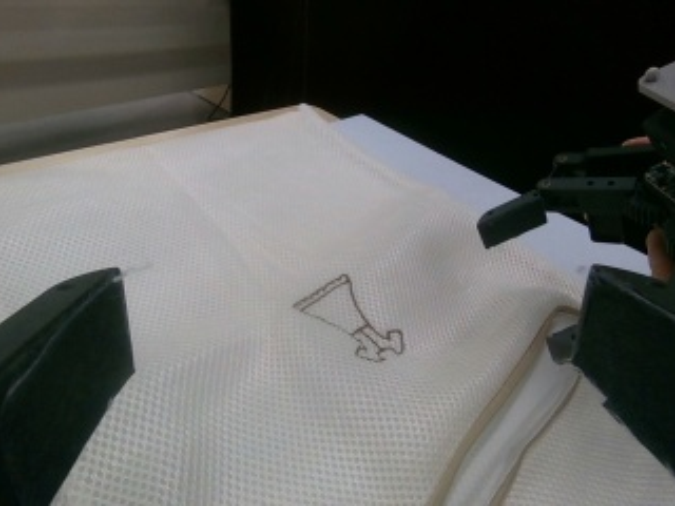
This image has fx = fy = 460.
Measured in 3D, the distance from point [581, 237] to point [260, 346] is 0.333 meters.
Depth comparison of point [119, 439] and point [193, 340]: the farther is point [193, 340].
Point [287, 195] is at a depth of 0.416 meters.
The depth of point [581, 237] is 0.447 meters.
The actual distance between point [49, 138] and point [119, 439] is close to 1.608 meters.
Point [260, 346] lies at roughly 0.274 meters from the camera.
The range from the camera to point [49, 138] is 1.475 meters.
